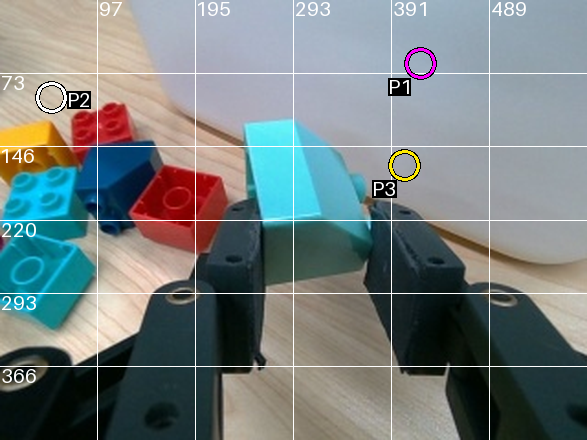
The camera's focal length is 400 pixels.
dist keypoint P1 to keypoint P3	4.6cm.
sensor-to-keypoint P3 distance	15.8cm.
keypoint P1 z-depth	12.1cm.
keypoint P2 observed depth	27.0cm.
